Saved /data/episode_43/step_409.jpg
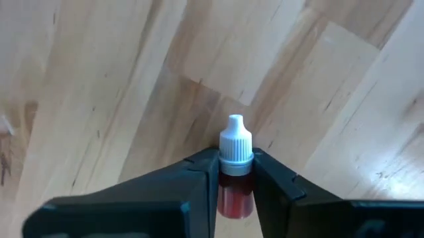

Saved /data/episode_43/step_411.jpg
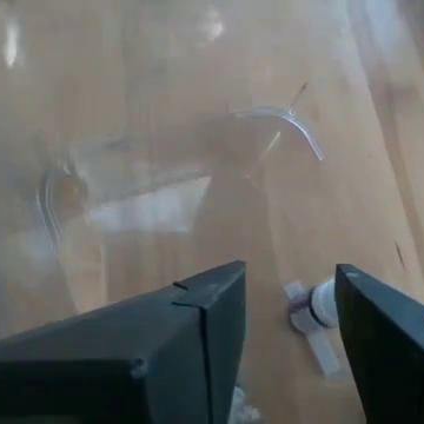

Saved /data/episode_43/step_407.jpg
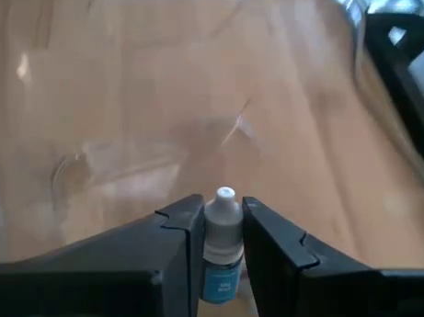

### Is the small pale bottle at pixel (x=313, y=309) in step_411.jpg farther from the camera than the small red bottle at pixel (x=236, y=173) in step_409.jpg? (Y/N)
Y

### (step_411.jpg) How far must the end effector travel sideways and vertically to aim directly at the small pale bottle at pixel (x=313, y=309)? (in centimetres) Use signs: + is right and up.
1.4, -4.6

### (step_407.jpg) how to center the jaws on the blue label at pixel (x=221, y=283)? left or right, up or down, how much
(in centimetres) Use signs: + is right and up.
-0.2, -1.9

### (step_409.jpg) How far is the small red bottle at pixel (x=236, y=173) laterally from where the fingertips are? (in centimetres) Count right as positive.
-0.2

